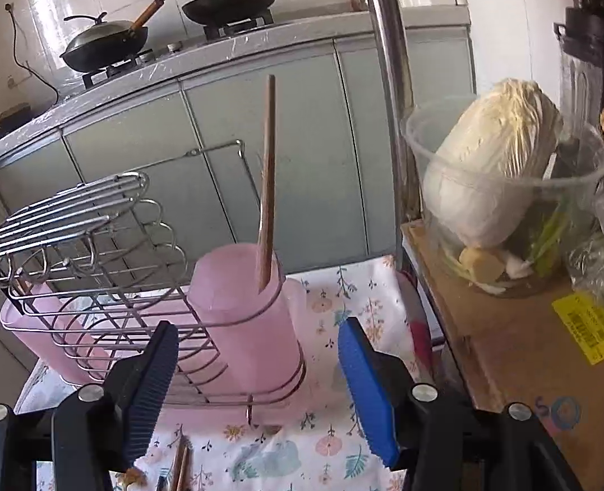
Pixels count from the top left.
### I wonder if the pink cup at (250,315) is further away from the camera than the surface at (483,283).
no

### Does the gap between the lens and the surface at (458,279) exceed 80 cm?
no

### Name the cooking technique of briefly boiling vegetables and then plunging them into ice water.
Blanching

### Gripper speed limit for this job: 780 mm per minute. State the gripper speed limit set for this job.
780 mm per minute

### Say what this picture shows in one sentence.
It shows a gripper in a kitchen facing a wire rack with pink cups, with a tub of vegetables off to one side and a stove in the background.

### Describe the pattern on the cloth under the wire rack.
It is a pale cloth printed with flowers, leafy sprigs and rounded fruit-like shapes.

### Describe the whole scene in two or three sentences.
A gripper with two dark fingers, one showing a blue inner pad, reaches toward a metal wire rack with pink cups in it, one of them holding a wooden stick. The rack sits on a cloth with a printed pattern, and a clear tub with a pale cabbage and other vegetables stands on a brown surface to the right. Behind them is a kitchen counter with pale greenish cabinet doors and dark pans on a stove.

